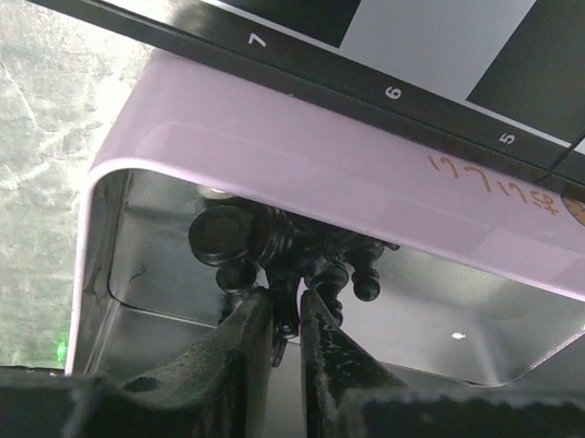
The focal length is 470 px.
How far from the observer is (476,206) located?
0.108 metres

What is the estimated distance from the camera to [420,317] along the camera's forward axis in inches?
7.47

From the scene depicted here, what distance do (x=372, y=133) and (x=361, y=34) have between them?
23 mm

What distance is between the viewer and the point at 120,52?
0.387 feet

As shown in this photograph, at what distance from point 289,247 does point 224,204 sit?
23 millimetres

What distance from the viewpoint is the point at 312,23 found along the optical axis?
0.096 meters

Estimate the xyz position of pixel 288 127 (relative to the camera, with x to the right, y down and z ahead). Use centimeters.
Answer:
(-0.1, -1.9, 10.0)

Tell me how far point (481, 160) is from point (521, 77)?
23 mm

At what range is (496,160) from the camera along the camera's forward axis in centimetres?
11.8

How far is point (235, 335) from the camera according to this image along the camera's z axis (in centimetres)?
9.9

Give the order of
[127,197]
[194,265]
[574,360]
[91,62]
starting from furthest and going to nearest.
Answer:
[574,360] → [194,265] → [127,197] → [91,62]

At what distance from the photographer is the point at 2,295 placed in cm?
18.7

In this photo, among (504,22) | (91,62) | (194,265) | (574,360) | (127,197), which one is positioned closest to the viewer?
(504,22)

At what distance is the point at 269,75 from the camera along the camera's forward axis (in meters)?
0.104

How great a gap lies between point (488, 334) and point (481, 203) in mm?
110

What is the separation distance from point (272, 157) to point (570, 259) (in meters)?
0.074

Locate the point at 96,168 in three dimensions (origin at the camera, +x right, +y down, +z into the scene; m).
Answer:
(-0.033, -0.008, 0.081)

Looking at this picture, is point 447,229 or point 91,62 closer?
point 447,229

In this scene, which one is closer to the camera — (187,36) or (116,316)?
(187,36)

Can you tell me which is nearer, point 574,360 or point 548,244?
point 548,244

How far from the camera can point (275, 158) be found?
9.1cm

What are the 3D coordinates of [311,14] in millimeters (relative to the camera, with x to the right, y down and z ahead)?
(4, -41, 95)
